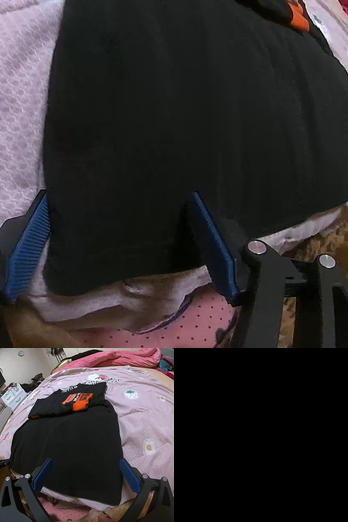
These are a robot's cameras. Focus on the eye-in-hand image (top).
The estimated depth of the black garment at x=204, y=116 from the camera is 5.7 inches.
Of the surface at x=147, y=98 and the surface at x=198, y=320, the lower depth value goes to the surface at x=147, y=98.
The z-distance from the camera to the surface at x=95, y=341 is 10.9 inches.
The distance of the black garment at x=204, y=116 from the surface at x=147, y=98 is about 1.5 inches.
In camera coordinates, the surface at x=99, y=323 has a depth of 5.7 inches.
The surface at x=276, y=3 sits 10.2 inches from the camera.
Given the surface at x=259, y=32 and the surface at x=155, y=308, the farther one from the lens is the surface at x=259, y=32.
